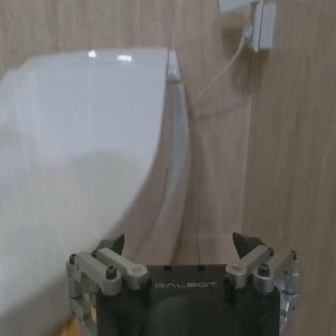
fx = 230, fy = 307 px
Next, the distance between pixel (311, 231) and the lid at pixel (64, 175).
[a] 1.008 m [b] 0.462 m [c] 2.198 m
b
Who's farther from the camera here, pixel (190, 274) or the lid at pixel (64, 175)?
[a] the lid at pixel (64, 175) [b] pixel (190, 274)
a
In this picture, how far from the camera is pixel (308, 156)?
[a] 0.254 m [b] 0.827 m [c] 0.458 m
c
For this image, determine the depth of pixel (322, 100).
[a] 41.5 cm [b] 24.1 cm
a
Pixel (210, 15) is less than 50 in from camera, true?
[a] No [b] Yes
b
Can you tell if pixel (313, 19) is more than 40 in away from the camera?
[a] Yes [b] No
b
